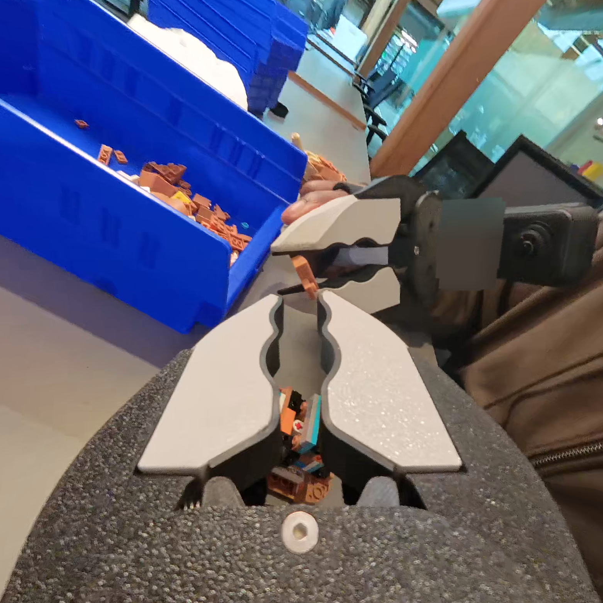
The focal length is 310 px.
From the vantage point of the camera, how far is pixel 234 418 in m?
0.072

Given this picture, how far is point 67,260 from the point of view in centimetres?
21.4

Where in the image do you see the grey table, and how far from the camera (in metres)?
(11, 391), 0.161 metres

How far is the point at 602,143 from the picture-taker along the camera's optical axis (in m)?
3.305

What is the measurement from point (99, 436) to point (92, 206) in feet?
0.497

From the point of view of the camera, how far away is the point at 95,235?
0.621 feet

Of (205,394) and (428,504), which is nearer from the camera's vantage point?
(428,504)

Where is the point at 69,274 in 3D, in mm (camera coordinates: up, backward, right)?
(18, -222, -163)

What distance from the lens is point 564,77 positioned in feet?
9.617

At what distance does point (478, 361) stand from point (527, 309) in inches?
3.00

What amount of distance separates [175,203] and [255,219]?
9.3cm

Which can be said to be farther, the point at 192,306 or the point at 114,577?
the point at 192,306

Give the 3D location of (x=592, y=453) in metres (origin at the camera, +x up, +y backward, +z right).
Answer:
(-0.112, -0.221, 0.212)

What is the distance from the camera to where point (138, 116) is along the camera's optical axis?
336mm

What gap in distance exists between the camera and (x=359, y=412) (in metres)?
0.073

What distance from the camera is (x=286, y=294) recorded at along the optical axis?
17.3 centimetres

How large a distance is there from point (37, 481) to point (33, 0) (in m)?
0.400

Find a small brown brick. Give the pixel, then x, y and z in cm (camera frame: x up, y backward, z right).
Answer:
[303, 274], at (1.2, -15.1, 0.1)

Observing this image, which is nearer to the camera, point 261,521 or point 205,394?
point 261,521

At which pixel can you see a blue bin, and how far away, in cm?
(91, 206), 17.5 cm
